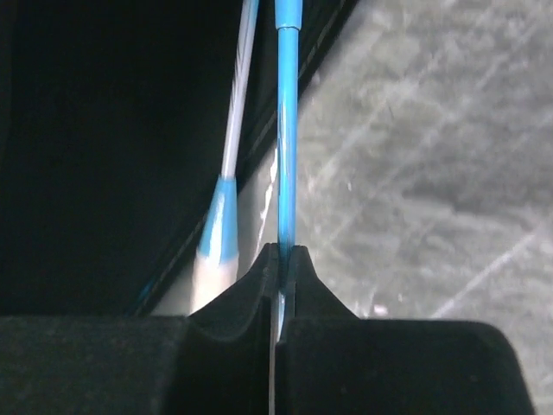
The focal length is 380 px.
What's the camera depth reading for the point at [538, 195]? 7.0 inches
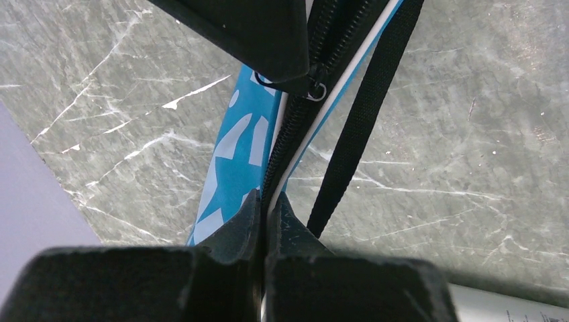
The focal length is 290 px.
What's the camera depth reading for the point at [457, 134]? 10.2 inches
